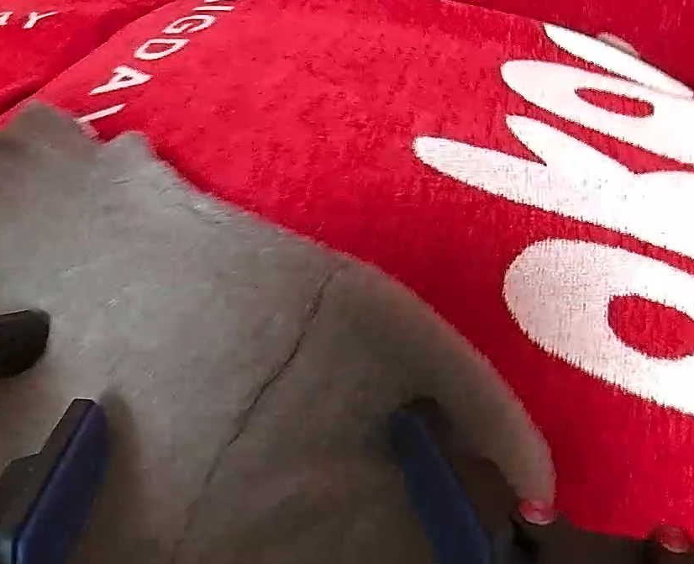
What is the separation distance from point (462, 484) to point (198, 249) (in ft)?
0.302

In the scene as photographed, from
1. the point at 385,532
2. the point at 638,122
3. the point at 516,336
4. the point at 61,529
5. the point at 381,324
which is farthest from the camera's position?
the point at 638,122

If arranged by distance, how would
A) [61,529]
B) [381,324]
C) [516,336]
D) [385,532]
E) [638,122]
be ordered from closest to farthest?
1. [61,529]
2. [385,532]
3. [381,324]
4. [516,336]
5. [638,122]

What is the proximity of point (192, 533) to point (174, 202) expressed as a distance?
0.313ft

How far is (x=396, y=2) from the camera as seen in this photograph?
0.277m

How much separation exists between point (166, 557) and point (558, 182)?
18.6 cm

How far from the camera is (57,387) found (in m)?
0.117

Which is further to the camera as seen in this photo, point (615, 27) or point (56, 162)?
point (615, 27)

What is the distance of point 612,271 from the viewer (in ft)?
0.554

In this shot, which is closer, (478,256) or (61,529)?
(61,529)

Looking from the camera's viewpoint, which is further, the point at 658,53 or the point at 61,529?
the point at 658,53

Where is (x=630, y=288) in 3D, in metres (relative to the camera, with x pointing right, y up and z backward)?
(0.102, -0.002, -0.164)

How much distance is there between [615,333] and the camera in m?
0.154

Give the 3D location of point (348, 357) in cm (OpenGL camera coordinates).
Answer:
(0.0, -1.7, -11.9)

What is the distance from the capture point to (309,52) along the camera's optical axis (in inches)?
9.90

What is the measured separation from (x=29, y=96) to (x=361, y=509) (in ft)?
1.107

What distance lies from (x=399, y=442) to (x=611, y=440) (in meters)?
0.073

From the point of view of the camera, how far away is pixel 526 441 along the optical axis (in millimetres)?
108

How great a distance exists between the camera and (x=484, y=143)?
208 millimetres

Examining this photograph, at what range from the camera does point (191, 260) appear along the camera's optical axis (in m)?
0.135

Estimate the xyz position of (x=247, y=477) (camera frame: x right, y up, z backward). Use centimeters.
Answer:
(-2.0, -4.2, -10.5)

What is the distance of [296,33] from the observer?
26.5 cm

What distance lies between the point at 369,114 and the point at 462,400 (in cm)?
14.5
